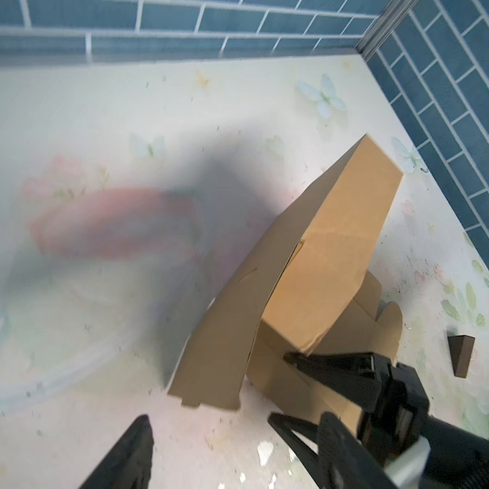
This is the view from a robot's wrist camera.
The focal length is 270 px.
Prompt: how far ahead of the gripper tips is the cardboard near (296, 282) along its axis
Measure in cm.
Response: Around 9 cm.

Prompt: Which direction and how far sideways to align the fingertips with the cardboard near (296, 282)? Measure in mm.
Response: Right: 41 mm.

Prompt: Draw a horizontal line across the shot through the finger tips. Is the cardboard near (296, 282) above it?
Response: Yes.

